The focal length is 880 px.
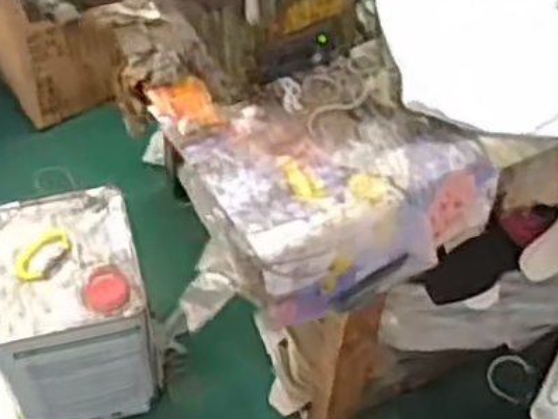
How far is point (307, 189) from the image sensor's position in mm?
914

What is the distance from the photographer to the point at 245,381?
4.877 feet

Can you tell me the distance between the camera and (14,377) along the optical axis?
121.3cm

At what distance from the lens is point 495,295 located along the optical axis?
47.76 inches

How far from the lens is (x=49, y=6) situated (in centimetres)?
75.2

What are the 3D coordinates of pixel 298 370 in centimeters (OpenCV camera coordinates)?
(3.0, 26.6, 143.1)

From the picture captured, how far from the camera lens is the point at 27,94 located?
172.2cm

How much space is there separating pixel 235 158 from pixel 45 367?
50.3 centimetres

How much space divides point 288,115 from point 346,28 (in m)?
0.117

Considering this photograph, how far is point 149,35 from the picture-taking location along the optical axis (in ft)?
3.312

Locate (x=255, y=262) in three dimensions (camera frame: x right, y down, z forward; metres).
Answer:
(-0.025, 0.054, 0.872)

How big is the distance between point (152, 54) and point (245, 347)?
2.124 feet

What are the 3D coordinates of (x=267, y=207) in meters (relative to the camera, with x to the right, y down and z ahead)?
(-0.013, -0.001, 0.895)

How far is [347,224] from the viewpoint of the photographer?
89.7cm

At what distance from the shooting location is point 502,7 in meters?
1.105
